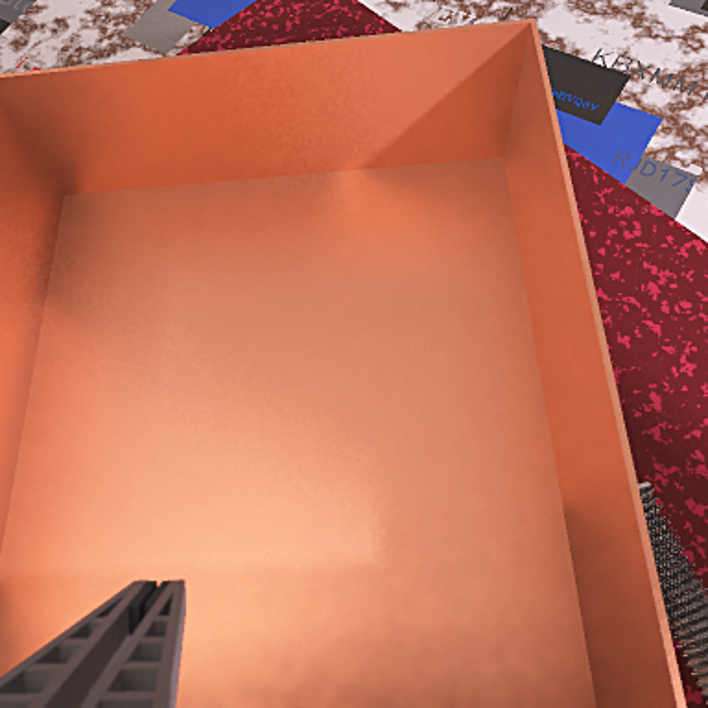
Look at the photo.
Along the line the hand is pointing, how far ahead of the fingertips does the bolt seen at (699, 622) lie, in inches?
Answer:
About 3.0 inches.
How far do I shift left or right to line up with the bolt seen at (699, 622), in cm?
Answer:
It's 17.0 centimetres right.
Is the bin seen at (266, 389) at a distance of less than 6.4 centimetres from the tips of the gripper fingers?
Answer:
no
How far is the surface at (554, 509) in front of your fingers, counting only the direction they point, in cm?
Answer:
Approx. 11.8 centimetres.
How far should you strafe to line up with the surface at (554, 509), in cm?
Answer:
About 13.2 centimetres right, I think.
